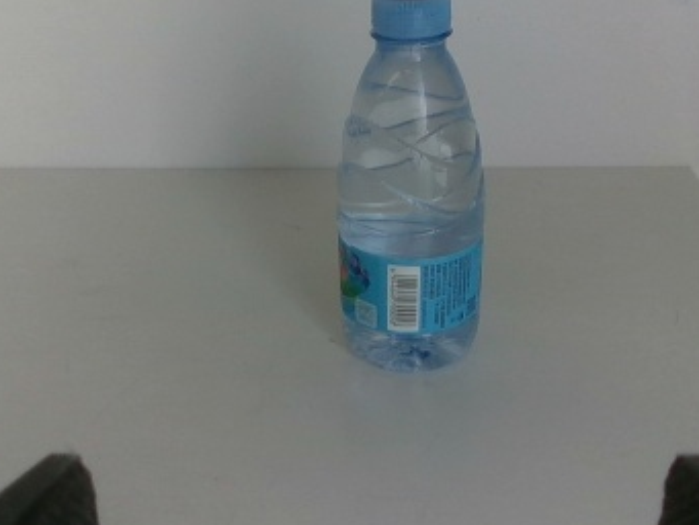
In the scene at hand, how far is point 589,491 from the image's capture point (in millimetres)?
351

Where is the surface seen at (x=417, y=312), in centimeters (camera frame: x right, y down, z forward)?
(2.8, 2.1, 39.1)

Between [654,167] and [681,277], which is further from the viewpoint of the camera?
[654,167]

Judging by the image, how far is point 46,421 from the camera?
0.391 meters

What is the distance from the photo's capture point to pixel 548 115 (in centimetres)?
60.8

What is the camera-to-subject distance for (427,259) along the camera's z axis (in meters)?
0.380

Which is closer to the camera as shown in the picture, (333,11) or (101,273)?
(101,273)

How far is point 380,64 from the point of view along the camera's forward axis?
1.181 feet

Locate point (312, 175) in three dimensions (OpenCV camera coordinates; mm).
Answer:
(-25, -60, 634)

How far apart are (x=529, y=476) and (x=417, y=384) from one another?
7.4 cm

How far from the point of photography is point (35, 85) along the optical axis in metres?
0.610

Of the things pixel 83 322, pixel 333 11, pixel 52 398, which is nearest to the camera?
pixel 52 398

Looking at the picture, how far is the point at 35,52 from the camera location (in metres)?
0.598

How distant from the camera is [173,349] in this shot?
44.1 centimetres

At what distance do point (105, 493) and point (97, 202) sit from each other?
0.945 ft

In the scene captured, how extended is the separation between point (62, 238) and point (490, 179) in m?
0.280

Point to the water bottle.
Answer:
(413,181)

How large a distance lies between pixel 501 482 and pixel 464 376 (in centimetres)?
7.2
